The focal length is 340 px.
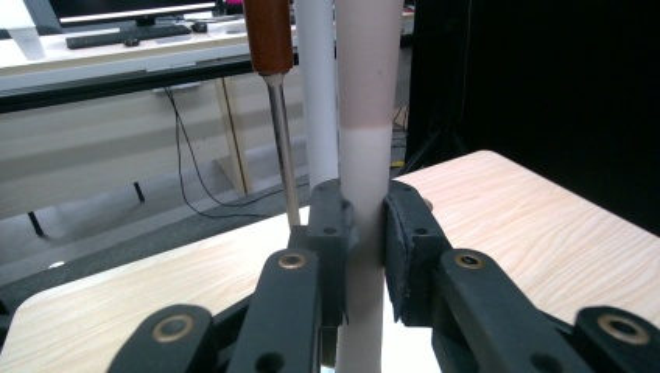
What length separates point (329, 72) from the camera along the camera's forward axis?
17.5cm

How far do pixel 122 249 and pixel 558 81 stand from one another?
1.78m

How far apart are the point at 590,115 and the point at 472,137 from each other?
1.610 feet

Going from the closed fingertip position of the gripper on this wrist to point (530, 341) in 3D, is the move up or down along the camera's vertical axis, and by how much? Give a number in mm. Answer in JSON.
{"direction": "down", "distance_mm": 16}

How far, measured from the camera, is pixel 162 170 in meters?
1.39

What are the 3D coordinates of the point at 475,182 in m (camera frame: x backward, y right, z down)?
(-0.603, 0.259, -0.007)

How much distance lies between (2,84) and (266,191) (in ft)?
3.29

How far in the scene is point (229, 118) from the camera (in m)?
1.44

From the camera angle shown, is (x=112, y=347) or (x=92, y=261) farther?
(x=92, y=261)

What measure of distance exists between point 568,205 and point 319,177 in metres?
0.52

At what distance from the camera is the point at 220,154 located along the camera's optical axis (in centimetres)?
149.4

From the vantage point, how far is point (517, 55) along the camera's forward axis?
126.9 centimetres

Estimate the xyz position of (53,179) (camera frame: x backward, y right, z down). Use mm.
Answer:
(-1206, -998, -26)

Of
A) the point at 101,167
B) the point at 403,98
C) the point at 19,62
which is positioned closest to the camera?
the point at 19,62

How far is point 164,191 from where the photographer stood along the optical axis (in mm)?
1703

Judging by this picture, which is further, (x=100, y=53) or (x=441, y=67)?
(x=441, y=67)

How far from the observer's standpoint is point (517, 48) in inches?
49.69

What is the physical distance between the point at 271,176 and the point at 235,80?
1.823 feet

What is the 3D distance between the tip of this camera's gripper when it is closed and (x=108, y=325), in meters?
0.41

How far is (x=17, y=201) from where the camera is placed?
118.3cm

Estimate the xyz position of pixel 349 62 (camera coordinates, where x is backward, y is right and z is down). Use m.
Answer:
(-0.078, 0.004, -0.029)

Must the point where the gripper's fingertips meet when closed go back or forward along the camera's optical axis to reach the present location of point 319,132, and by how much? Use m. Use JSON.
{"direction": "forward", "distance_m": 0.080}

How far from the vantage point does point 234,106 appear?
1429mm

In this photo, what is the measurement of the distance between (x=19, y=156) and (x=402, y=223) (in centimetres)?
149.7

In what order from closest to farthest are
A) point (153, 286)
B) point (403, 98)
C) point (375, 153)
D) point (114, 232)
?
point (375, 153) < point (153, 286) < point (114, 232) < point (403, 98)

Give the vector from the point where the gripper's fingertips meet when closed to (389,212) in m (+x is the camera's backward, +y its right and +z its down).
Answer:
(0.023, 0.006, -0.001)

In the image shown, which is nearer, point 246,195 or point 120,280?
point 120,280
